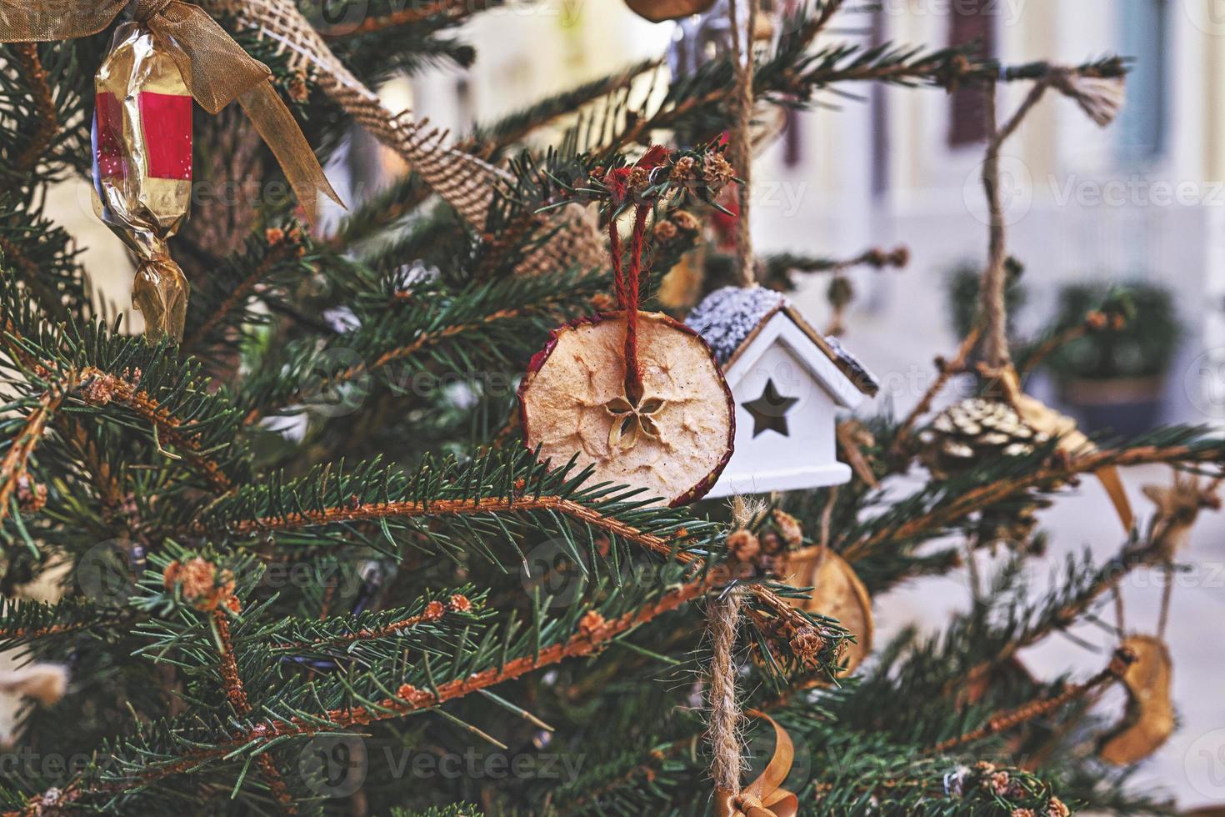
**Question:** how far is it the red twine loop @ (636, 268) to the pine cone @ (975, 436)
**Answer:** Roughly 25.5 cm.

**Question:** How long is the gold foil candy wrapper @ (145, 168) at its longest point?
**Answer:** Around 9.7 cm, longest side.

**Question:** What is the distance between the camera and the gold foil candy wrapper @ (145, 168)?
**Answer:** I'd say 43.7 cm.

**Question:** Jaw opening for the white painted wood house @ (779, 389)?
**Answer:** Somewhere near 4.9 cm.

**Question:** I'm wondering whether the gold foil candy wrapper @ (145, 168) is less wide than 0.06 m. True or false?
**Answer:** true

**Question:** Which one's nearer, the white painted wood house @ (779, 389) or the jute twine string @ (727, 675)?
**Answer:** The jute twine string sits closer.

